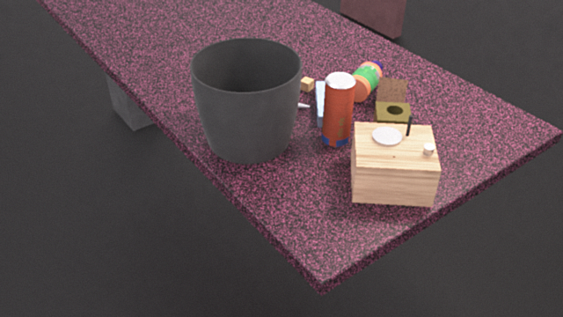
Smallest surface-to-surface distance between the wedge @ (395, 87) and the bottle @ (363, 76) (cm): 1.0 cm
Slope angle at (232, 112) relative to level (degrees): 87 degrees
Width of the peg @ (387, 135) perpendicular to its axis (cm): 4.9 cm
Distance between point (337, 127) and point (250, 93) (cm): 19.7 cm
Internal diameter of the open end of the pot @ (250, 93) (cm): 18.6 cm
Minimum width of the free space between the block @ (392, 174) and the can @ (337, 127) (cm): 2.8 cm
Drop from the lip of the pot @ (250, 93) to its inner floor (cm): 15.8 cm
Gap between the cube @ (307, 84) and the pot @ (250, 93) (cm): 11.6 cm
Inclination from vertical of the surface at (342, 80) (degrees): 89 degrees
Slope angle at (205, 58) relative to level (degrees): 89 degrees
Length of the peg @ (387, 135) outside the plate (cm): 0.6 cm
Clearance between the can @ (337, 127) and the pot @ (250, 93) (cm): 4.2 cm
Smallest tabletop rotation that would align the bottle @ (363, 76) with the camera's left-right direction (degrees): 60 degrees
